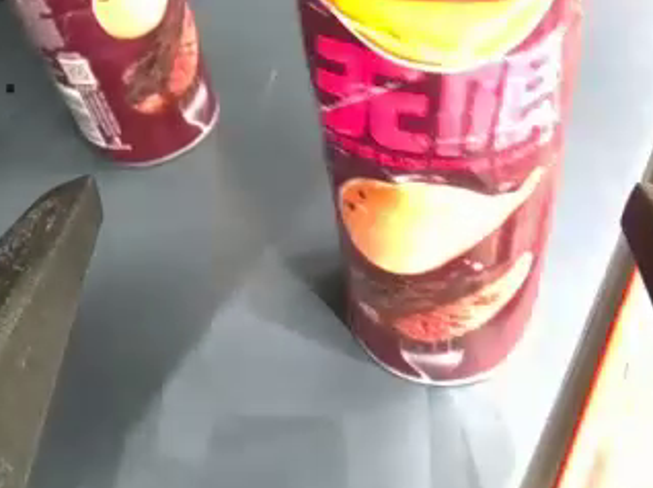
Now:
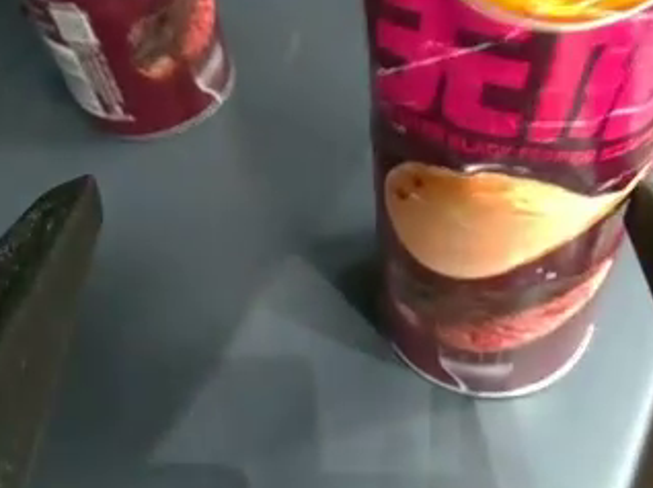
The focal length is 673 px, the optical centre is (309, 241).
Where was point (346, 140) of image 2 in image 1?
[313, 161]
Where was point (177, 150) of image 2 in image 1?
[169, 174]
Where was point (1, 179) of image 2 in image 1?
[19, 202]
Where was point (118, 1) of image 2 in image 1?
[112, 49]
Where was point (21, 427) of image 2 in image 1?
on the gripper
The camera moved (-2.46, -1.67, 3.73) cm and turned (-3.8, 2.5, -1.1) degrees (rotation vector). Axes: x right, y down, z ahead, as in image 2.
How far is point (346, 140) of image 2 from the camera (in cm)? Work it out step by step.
Same point in image 1: (313, 161)
Lens distortion: small
With the camera's turn undone = (313, 161) rotated by (3.8, -2.5, 1.1) degrees = (285, 115)
Disparity in x = 285 - 346 = -61 px
Pixels from centre = 285 - 309 = -24 px
Depth = (focal length * move right - pixels from centre * move ahead) / disparity = (673 * (-2.46) - (-24) * 3.73) / (-61) = (-1655.58 - (-89.52)) / (-61) = -1566.06 / (-61) = 25.7 cm
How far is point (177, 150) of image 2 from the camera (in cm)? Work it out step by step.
Same point in image 1: (169, 174)
Lens distortion: small
With the camera's turn undone = (169, 174) rotated by (3.8, -2.5, 1.1) degrees = (138, 125)
Disparity in x = 138 - 177 = -39 px
Pixels from centre = 138 - 309 = -171 px
Depth = (focal length * move right - pixels from centre * move ahead) / disparity = (673 * (-2.46) - (-171) * 3.73) / (-39) = (-1655.58 - (-637.83)) / (-39) = -1017.75 / (-39) = 26.1 cm
